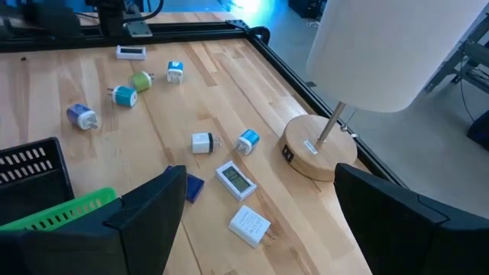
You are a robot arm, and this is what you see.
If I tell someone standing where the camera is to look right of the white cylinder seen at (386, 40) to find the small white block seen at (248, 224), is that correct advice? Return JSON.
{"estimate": "no"}

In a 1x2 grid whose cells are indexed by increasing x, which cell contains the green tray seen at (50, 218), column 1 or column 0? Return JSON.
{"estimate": "column 0"}

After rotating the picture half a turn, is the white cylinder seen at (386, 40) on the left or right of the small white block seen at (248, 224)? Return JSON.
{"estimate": "left"}

